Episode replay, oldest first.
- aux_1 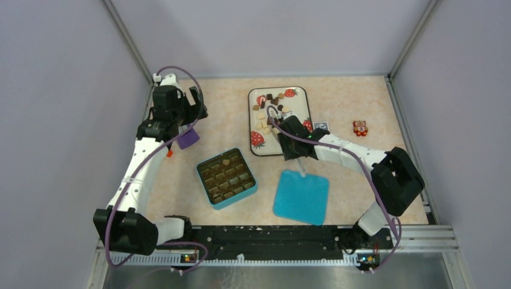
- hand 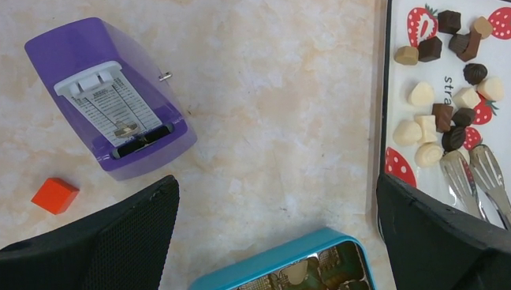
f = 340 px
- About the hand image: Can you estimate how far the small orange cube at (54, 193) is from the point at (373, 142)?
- It's about 34.4 cm.
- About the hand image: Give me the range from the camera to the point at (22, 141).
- Around 34.5 cm.
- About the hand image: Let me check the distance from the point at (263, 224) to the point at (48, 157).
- Looks like 22.9 cm.
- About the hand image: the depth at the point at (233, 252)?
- 37.2 cm from the camera.
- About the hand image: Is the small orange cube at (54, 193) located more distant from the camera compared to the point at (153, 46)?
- no
